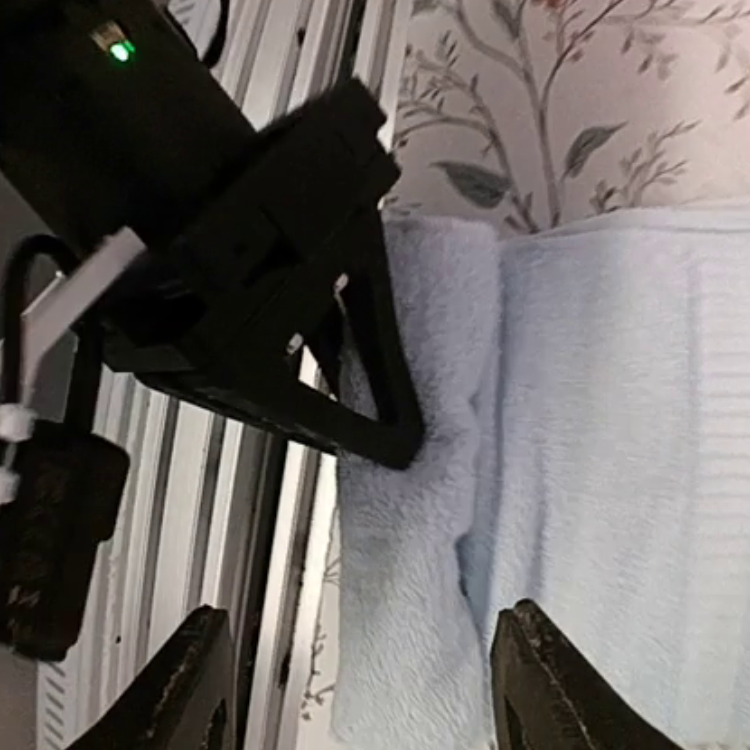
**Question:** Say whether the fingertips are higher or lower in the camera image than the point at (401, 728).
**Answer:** Higher.

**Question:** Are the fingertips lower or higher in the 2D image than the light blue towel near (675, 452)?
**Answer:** Lower.

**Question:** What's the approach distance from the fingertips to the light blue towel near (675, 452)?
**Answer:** 0.078 meters.

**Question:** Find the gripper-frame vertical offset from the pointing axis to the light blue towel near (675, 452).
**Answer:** 0.027 meters down.

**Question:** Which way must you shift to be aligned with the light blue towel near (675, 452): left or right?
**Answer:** Right.

